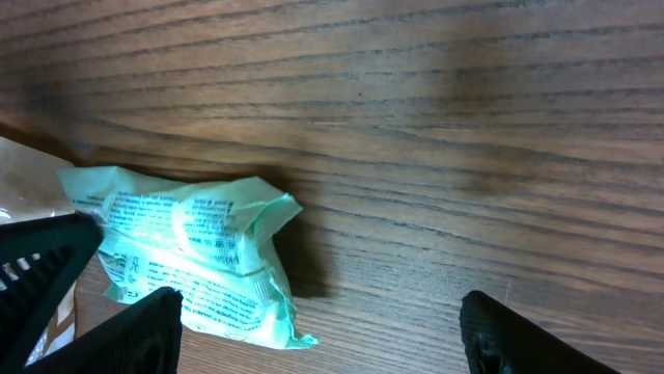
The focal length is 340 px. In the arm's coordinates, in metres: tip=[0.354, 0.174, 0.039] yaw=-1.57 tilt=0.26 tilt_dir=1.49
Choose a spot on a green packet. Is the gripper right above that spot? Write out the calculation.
Green packet: pixel (190, 232)
Where the gripper would land: (359, 227)
Error right in the image ≈ -0.063 m
Error up in the image ≈ 0.001 m
Image right, in the arm's axes = (cos(yaw), sin(yaw)) = (cos(-1.57), sin(-1.57)) = (0.001, -1.000)
Image up, in the arm's axes = (-sin(yaw), cos(yaw)) = (1.000, 0.001)
Move = error right × image right + error up × image up = -0.063 × (0.001, -1.000) + 0.001 × (1.000, 0.001) = (0.001, 0.063) m
Goal = tip + move = (0.354, 0.174) + (0.001, 0.063) = (0.355, 0.237) m
Distance to move = √(0.001² + 0.063²) = 0.063 m
Lined up (within 0.02 m)? 0.063 ≥ 0.02, so no
